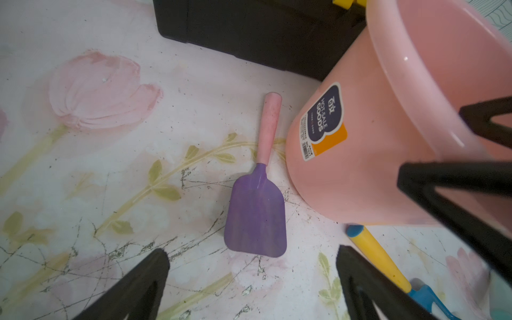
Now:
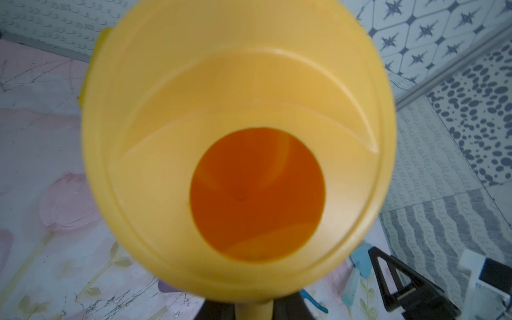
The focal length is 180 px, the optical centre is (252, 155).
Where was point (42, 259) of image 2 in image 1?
[48, 162]
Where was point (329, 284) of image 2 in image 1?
[459, 287]
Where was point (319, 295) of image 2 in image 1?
[448, 301]
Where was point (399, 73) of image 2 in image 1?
out of view
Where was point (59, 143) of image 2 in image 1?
[86, 11]
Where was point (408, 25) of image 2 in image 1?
out of view
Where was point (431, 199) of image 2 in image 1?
out of view
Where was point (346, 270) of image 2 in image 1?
[480, 270]
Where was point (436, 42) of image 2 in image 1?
out of view
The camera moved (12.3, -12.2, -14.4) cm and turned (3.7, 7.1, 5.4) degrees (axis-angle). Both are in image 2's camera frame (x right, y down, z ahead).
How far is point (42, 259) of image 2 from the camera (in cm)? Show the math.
Match in image 1: (48, 162)
Lens distortion: small, but non-square pixels can throw off triangulation
Depth ~ 29.3 cm
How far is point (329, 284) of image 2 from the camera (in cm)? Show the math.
Match in image 1: (459, 287)
Lens distortion: small, but non-square pixels can throw off triangulation
Depth ~ 47.0 cm
